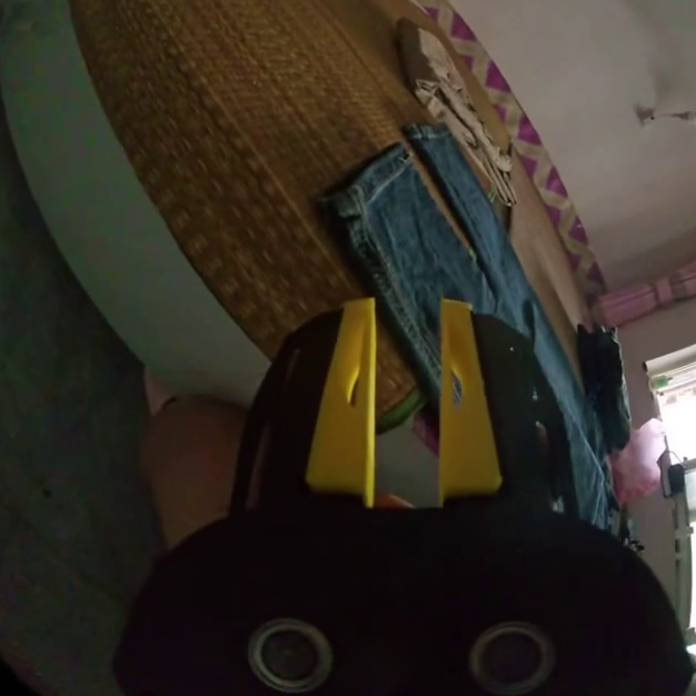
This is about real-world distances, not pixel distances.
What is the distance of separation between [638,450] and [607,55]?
7.858 ft

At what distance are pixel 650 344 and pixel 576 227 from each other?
1.075 meters

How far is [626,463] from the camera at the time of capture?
109.7 cm

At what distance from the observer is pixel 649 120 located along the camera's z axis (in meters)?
1.019

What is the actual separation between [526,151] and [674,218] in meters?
1.319

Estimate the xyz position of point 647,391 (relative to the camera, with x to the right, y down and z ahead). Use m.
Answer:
(1.922, 0.386, 1.436)

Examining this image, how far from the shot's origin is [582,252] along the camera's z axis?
1.933 m

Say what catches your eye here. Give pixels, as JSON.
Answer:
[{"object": "light folded garment", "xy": [453, 89]}, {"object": "blue jeans", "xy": [430, 245]}, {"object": "bed", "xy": [63, 122]}, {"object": "woven mat", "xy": [208, 56]}]

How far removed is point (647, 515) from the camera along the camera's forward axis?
1112 millimetres

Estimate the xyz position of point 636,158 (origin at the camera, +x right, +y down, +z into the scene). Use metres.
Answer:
(1.943, -1.260, 1.249)

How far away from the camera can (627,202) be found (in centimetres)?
149.3

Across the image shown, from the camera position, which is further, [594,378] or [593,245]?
[593,245]

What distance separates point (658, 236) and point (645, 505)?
1974 millimetres

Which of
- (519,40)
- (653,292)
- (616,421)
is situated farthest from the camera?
(653,292)

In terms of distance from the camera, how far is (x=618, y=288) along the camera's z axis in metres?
1.940

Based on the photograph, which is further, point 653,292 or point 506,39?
point 653,292

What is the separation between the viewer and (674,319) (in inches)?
56.84

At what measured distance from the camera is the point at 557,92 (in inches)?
49.54
